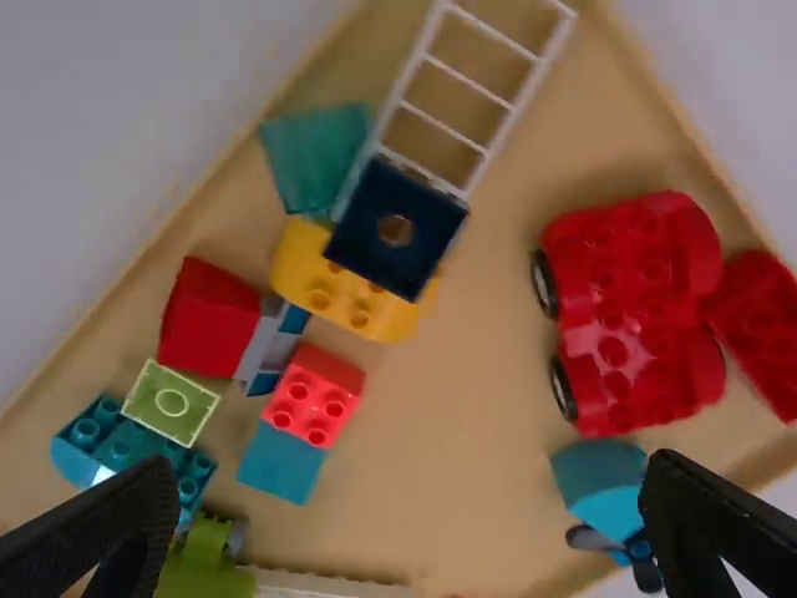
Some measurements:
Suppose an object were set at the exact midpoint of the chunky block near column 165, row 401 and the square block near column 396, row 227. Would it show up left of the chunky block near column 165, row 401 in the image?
no
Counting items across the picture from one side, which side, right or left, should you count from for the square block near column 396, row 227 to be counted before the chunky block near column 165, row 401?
right
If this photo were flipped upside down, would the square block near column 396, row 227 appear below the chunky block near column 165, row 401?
yes
